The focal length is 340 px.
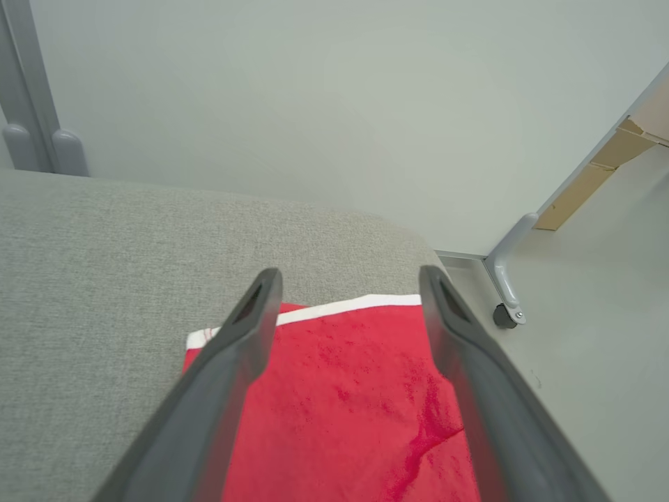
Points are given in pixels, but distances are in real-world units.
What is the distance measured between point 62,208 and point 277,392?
24.8 centimetres

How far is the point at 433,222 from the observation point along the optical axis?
81.2 cm

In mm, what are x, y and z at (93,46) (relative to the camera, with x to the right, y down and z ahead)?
(-324, -276, 454)

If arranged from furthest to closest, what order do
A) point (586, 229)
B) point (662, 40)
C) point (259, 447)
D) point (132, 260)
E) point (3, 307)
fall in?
point (586, 229) > point (662, 40) > point (132, 260) > point (3, 307) > point (259, 447)

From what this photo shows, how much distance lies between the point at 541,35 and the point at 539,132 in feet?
0.610

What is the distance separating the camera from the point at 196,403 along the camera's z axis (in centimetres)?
6.5

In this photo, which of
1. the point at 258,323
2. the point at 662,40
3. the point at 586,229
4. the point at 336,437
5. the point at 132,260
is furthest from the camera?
the point at 586,229

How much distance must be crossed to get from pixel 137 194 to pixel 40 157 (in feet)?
1.284

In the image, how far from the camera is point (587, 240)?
1402mm

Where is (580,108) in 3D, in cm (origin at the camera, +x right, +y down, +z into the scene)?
(46.6, -27.0, 63.6)

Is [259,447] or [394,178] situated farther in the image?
[394,178]

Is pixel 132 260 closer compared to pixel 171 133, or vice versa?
pixel 132 260

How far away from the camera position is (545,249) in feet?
4.194

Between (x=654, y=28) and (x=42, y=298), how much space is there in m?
0.892

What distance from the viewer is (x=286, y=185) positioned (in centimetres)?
66.7

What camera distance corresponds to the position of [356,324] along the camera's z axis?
234 millimetres

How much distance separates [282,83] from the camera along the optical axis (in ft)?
1.729

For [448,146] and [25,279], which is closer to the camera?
[25,279]

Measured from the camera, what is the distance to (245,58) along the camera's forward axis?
0.493 m

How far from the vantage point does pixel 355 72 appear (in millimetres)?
532

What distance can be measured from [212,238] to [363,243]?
6.10 inches

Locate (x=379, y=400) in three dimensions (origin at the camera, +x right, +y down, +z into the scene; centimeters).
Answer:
(2.8, 9.1, 21.1)

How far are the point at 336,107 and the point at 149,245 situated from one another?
401 mm
